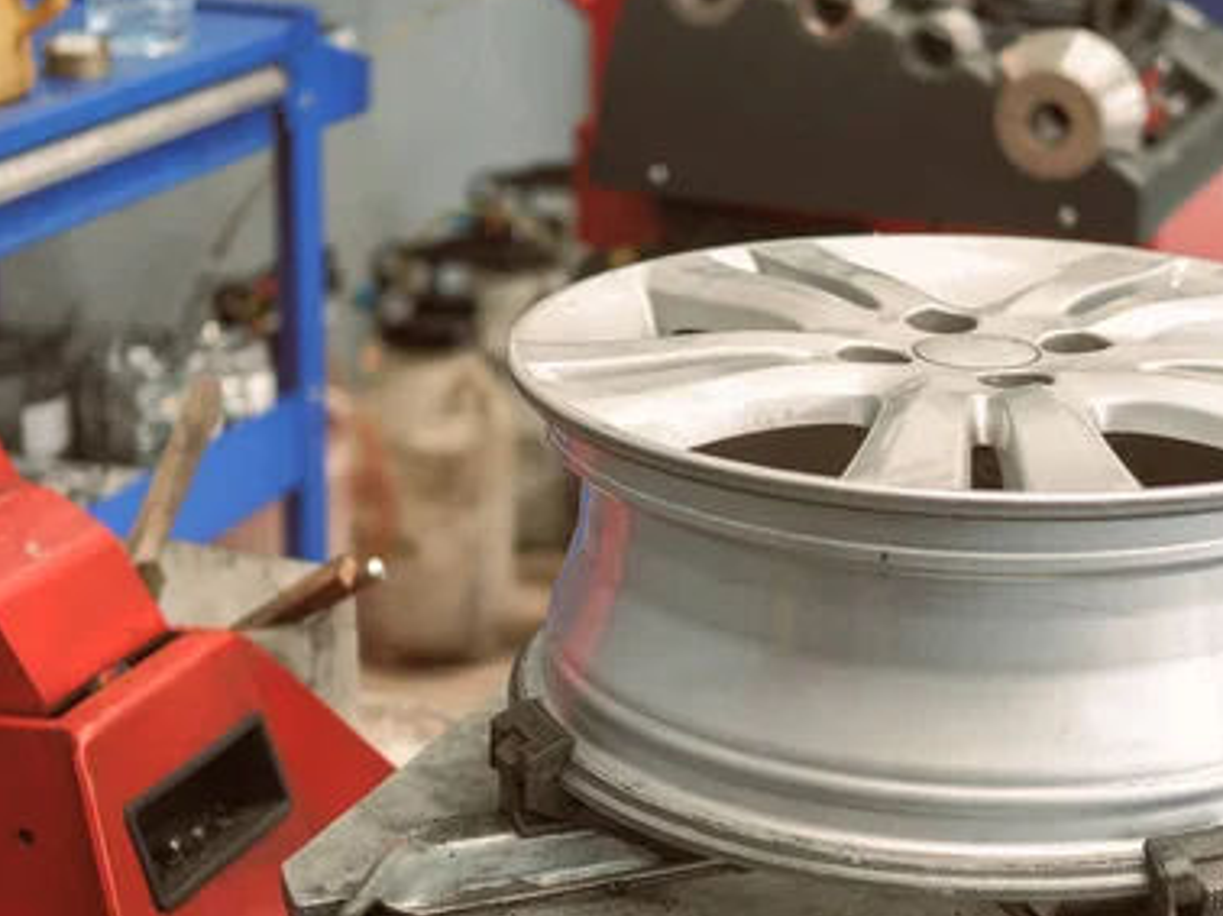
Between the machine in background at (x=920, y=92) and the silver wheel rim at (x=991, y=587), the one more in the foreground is the silver wheel rim.
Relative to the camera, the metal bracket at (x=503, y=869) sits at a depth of 5.6ft.
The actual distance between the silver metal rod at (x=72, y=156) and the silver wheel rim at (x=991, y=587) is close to 3.6ft.
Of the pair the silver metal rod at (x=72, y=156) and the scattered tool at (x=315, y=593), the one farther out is the silver metal rod.
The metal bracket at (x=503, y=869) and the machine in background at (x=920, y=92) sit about 4.4ft from each other.
